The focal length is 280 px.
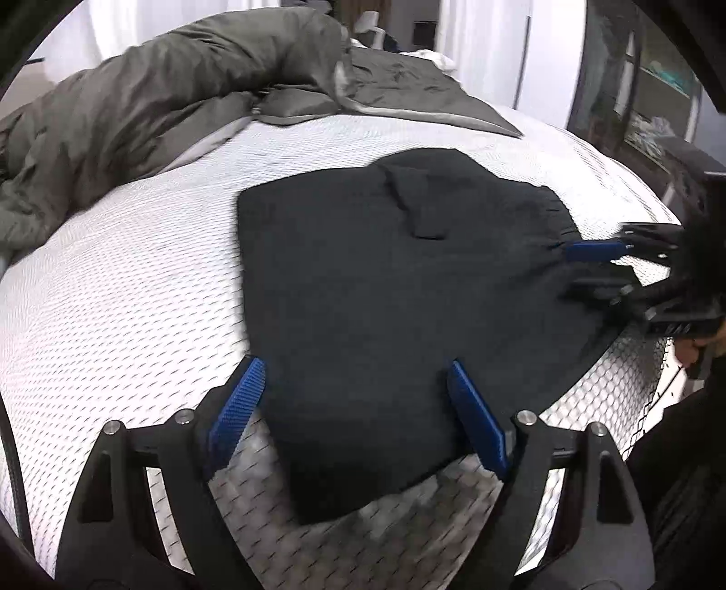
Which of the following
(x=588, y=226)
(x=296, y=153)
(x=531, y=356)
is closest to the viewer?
(x=531, y=356)

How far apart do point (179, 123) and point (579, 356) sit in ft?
2.255

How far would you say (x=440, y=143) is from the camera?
0.476 m

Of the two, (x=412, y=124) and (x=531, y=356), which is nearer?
(x=531, y=356)

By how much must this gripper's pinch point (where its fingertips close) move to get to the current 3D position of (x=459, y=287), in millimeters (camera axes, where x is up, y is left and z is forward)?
(36, -71, 52)

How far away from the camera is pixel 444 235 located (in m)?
0.215

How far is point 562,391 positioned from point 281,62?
823 millimetres

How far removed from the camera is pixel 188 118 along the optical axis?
16.24 inches

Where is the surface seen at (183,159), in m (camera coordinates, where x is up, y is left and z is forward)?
(0.250, 0.330, 0.418)

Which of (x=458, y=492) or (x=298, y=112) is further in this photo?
(x=298, y=112)

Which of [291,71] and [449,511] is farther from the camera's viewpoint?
[291,71]

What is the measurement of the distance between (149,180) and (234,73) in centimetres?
32.9

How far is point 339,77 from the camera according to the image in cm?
58.3

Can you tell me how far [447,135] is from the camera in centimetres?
51.3

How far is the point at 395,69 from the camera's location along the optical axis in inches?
29.45

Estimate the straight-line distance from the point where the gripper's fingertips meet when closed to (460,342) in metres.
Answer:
0.067

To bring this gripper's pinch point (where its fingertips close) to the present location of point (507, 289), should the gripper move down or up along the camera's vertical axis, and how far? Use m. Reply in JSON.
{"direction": "up", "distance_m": 0.035}

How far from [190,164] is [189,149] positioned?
0.146 ft

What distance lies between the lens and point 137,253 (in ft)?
0.788

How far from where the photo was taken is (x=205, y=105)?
43.6 cm

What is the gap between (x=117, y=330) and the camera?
168mm

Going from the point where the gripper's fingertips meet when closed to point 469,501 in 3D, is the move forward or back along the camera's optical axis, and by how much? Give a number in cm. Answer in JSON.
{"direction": "back", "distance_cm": 3.1}

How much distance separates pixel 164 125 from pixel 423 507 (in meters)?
0.649

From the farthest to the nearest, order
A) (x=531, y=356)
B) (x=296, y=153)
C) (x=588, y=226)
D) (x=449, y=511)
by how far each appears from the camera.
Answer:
(x=296, y=153)
(x=588, y=226)
(x=531, y=356)
(x=449, y=511)

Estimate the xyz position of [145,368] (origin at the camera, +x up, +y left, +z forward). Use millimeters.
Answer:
(-56, 150, 151)

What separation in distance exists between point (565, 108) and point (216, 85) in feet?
7.476

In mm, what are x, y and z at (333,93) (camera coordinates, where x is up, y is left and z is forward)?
(508, 61, 596)
